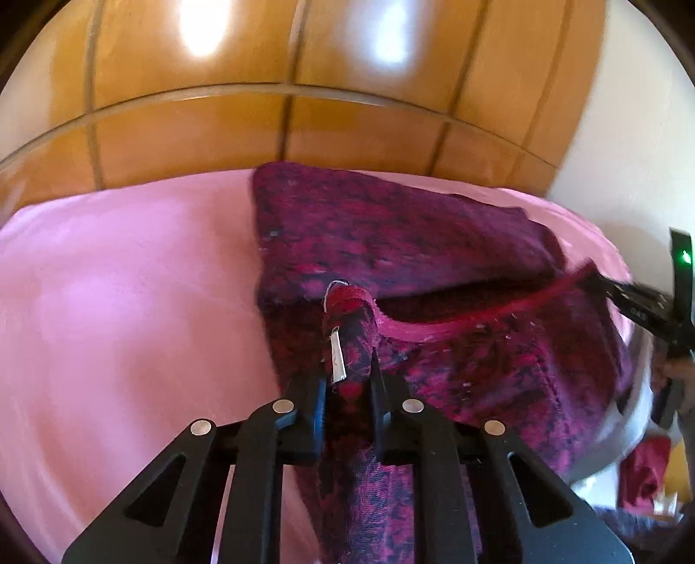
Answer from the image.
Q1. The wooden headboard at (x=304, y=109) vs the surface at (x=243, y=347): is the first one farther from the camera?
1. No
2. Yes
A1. 2. Yes

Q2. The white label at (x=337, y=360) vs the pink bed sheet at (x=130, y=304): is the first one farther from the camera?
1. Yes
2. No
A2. 2. No

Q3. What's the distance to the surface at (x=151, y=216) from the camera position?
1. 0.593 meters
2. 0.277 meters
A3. 2. 0.277 meters

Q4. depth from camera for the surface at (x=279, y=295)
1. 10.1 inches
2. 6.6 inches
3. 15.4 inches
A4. 2. 6.6 inches

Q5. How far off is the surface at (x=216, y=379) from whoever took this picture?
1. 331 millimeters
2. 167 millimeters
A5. 2. 167 millimeters

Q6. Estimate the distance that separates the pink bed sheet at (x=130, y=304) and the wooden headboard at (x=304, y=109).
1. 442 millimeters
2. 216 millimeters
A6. 1. 442 millimeters

